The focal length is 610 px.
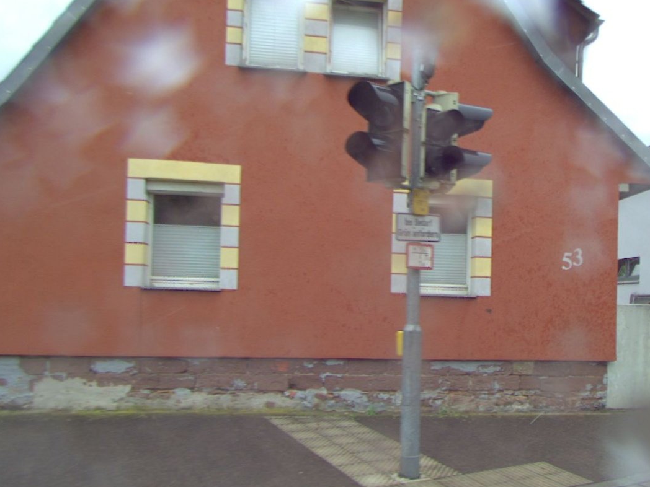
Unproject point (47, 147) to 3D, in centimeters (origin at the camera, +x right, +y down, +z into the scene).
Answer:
(-300, -100, 720)

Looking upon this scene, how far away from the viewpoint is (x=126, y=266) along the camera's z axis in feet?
23.6

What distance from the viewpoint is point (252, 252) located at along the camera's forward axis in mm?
7270

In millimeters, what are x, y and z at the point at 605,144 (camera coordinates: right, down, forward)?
(3589, -1234, 7540)

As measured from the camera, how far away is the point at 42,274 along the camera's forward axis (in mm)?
7137

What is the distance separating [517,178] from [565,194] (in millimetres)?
670

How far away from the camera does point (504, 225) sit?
7427 mm

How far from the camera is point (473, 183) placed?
293 inches

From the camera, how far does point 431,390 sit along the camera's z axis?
7.36 m

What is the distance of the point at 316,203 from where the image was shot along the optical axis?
7.31 metres

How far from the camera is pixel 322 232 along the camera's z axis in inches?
288

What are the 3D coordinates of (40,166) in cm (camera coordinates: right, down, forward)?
(-309, -79, 723)

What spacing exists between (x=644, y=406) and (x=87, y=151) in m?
7.37

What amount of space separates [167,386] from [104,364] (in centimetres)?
72

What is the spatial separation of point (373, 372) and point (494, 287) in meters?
1.79

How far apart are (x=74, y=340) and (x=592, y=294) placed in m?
6.17

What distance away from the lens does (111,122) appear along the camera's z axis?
729 cm

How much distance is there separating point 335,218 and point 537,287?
8.73ft
